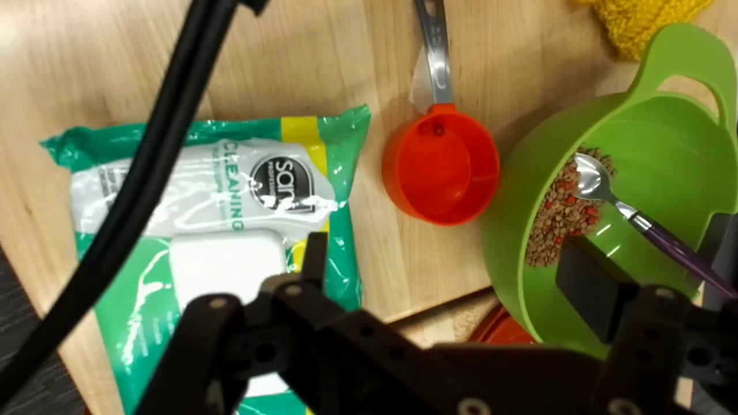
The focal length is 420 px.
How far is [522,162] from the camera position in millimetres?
268

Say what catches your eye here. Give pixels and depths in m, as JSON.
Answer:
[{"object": "green wipes packet", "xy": [225, 191], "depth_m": 0.218}, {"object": "green bowl", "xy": [675, 156], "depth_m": 0.318}, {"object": "purple-handled spoon", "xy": [662, 236], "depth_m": 0.317}, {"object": "red measuring cup", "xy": [441, 167], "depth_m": 0.302}]

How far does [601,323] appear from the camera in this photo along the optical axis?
13.3 centimetres

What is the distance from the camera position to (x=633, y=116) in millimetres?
305

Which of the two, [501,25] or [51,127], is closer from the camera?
[51,127]

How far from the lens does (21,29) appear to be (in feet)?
0.69

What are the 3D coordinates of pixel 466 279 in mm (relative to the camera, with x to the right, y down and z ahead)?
(82, 61, 356)

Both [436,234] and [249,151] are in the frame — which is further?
[436,234]

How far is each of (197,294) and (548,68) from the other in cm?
28.8

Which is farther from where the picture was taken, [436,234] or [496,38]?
[436,234]

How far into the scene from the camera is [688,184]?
325 millimetres

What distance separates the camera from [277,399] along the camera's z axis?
0.895 ft

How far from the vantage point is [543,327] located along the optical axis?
0.33 meters

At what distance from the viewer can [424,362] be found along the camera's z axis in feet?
0.27

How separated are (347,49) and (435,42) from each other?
0.181ft

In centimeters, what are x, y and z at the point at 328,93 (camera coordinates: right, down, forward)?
(-2.6, -7.3, 27.0)

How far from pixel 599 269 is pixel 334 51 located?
0.20 meters

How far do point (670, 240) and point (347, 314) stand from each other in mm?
316
